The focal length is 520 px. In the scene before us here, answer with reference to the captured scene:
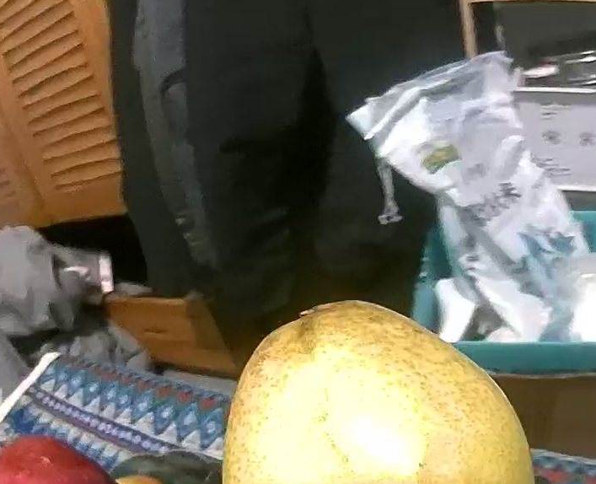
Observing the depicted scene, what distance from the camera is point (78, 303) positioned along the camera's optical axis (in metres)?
1.058

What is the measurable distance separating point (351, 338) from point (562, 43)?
0.879 meters

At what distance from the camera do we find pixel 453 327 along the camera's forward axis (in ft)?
2.032

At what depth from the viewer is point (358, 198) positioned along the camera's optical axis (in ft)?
2.365

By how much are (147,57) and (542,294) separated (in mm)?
610

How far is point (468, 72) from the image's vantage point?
597 mm

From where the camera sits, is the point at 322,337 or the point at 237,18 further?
the point at 237,18

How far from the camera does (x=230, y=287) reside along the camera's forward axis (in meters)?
0.747

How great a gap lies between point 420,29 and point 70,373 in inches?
26.78

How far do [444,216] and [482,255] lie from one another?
69 millimetres

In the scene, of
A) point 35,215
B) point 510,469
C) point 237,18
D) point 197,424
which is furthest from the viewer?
point 35,215

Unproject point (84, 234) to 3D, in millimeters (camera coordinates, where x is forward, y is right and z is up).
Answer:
(1194, -517, 37)

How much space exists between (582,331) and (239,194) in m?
0.454

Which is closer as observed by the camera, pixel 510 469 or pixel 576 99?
pixel 510 469

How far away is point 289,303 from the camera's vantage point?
81.2cm

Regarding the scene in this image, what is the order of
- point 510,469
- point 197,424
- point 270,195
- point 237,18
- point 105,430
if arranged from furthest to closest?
point 270,195, point 237,18, point 105,430, point 197,424, point 510,469

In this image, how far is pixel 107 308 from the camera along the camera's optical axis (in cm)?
116.9

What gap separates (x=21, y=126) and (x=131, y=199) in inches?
15.20

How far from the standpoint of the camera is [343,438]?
0.081 m

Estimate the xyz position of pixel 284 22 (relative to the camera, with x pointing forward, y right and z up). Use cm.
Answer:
(61.8, -2.5, 27.9)

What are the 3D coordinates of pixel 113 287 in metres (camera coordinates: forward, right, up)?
(1.179, -0.438, -0.092)

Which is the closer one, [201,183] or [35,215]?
[201,183]

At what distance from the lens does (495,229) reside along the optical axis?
57.3cm
